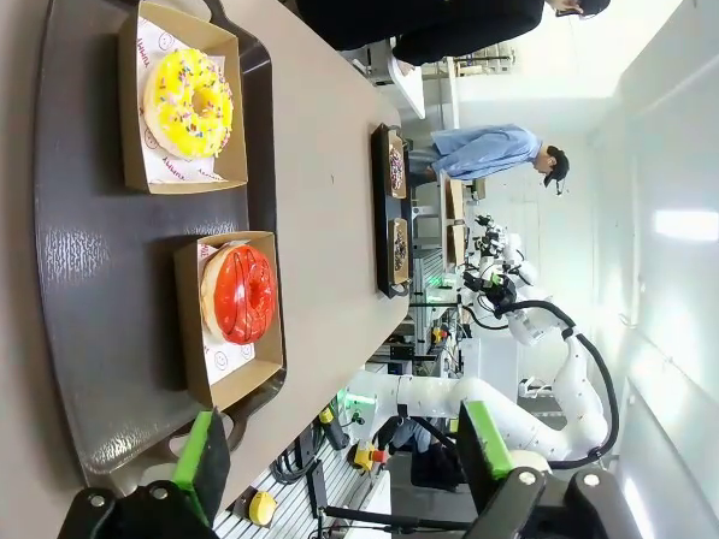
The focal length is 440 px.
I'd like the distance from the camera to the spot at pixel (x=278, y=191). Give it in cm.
about 52.8 cm
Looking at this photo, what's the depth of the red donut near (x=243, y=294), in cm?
about 37.8 cm
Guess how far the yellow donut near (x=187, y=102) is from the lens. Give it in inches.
about 11.5 in
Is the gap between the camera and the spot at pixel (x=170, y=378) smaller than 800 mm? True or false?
true
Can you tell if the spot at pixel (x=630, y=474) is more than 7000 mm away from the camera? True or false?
false
